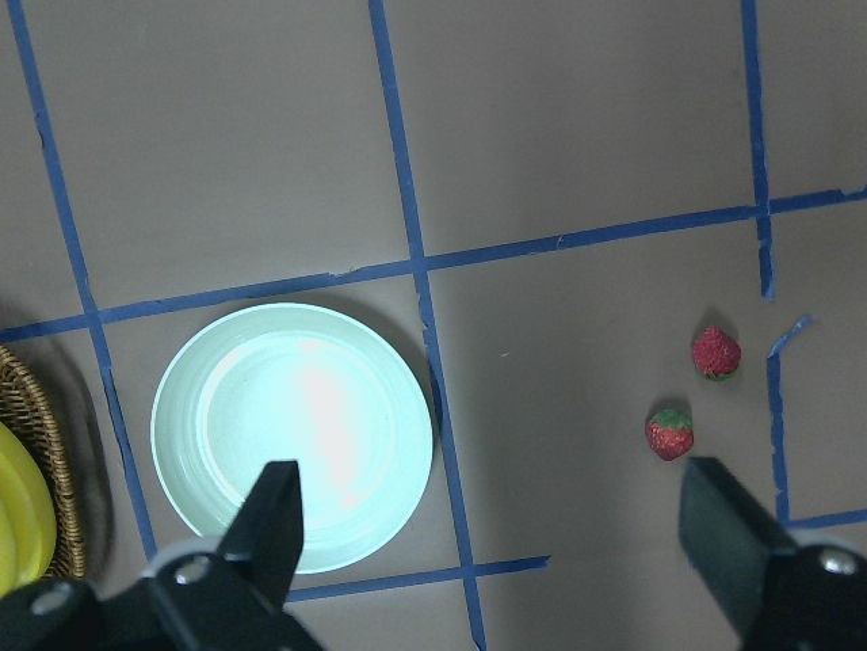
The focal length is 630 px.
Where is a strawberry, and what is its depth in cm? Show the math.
Pixel: (667, 430)
Edges: (660, 413), (681, 455)
Size in the image = √((681 − 660)² + (455 − 413)²) = 47 px
True size ≈ 3.2 cm
Distance from the camera = focal length × true size ÷ size in the image = 630 × 3.2 ÷ 47 = 42.9 cm
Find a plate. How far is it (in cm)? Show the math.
Pixel: (281, 380)
Edges: (160, 381), (426, 483)
Size in the image = √((426 − 160)² + (483 − 381)²) = 285 px
True size ≈ 19.8 cm
Distance from the camera = focal length × true size ÷ size in the image = 630 × 19.8 ÷ 285 = 43.8 cm
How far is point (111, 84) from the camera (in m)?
0.425
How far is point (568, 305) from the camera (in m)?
0.447
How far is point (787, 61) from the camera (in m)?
0.414
